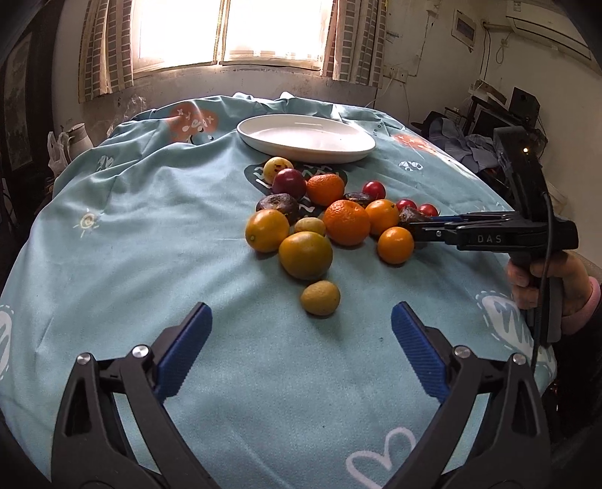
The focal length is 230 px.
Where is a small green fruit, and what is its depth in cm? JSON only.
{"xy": [320, 297], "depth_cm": 15.4}
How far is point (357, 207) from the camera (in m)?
0.212
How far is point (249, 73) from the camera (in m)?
0.953
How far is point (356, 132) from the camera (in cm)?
44.7
